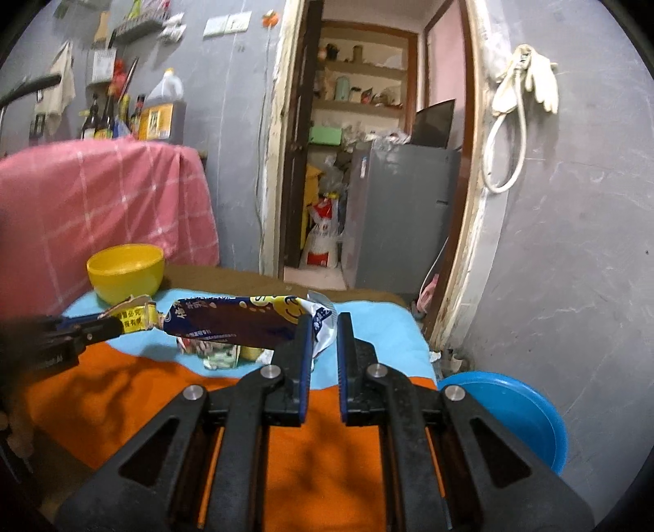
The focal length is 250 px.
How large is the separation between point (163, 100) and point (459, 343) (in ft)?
4.403

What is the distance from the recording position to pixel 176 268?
40.7 cm

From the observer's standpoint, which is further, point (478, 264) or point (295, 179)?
point (295, 179)

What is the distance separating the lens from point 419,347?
9.31 inches

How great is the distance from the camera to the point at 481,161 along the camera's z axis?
673 millimetres

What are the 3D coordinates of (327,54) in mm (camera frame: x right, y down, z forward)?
(40, -1670, 1529)

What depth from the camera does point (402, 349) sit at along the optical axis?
0.232 metres

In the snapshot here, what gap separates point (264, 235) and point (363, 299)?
1.748ft

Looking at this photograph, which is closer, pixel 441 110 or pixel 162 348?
pixel 162 348

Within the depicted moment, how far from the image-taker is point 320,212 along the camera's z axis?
5.391 ft

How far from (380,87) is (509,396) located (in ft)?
7.042

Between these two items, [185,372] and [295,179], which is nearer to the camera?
[185,372]

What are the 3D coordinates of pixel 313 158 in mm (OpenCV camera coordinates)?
(-66, -713, 1661)

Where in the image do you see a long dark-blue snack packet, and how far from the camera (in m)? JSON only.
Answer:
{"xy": [237, 321], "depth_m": 0.144}

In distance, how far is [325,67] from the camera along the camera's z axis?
158.5cm

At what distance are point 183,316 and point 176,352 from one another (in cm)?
10.4

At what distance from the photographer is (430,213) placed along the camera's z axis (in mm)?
1108

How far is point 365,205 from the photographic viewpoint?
110.0 centimetres
